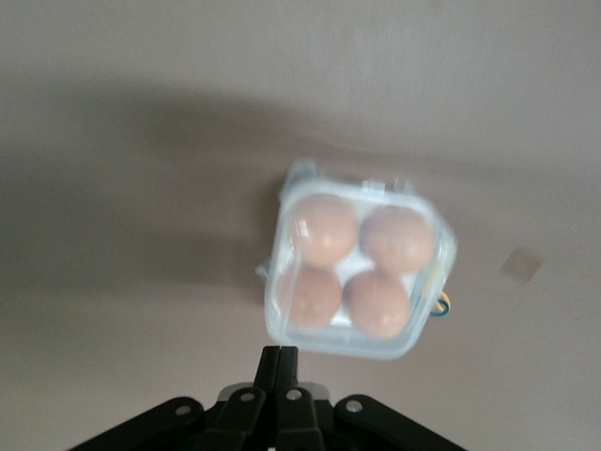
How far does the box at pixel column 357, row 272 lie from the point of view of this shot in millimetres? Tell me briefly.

The depth is 237 mm.

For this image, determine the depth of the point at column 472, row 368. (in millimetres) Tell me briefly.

Maybe 321 mm.

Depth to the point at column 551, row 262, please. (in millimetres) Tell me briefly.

That's 285 mm.

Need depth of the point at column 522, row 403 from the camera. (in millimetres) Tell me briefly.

Roughly 342 mm from the viewpoint.

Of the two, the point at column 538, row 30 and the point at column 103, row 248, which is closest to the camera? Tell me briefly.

The point at column 538, row 30, it seems.

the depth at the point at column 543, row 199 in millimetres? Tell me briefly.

Estimated at 263 mm.

